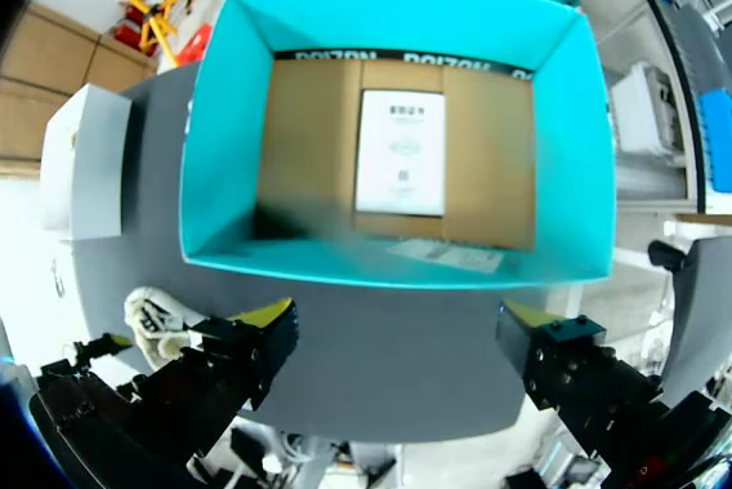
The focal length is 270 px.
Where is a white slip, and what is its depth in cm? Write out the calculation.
Location: (401, 151)
Edges: (398, 213), (405, 90)
Span in pixels = √((405 − 398)² + (213 − 90)²) = 123 px
True span ≈ 16.5 cm
Depth = focal length × true span / span in pixels = 270 × 16.5 / 123 = 36.2 cm
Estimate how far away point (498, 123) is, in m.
0.344
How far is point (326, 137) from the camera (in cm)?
34.5
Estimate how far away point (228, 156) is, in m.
0.263
